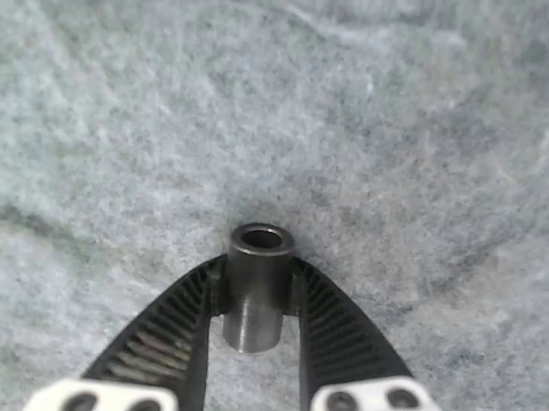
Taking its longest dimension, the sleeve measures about 3.7 cm.
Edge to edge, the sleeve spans 1.9 cm.
